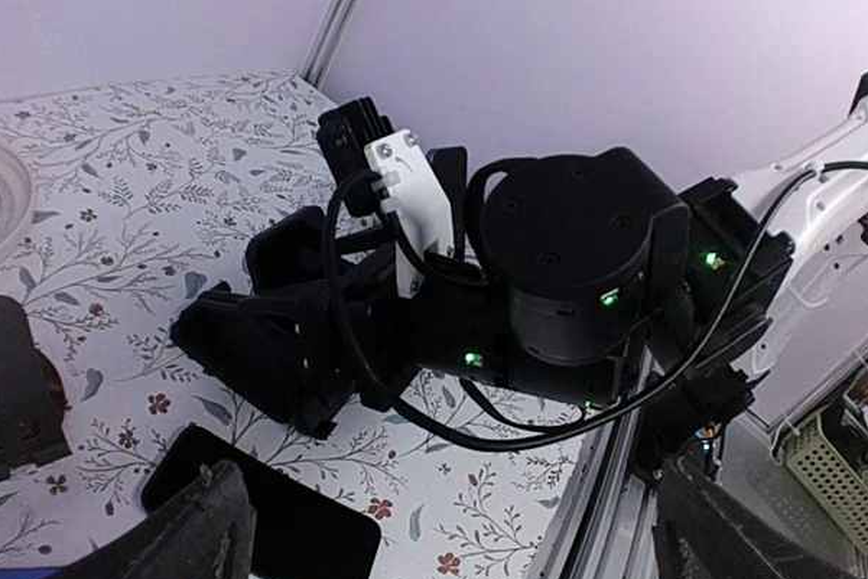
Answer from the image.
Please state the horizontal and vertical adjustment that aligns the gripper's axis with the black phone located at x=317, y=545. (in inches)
3.3 in left, 7.6 in down
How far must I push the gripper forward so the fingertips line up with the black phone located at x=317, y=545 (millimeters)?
92 mm
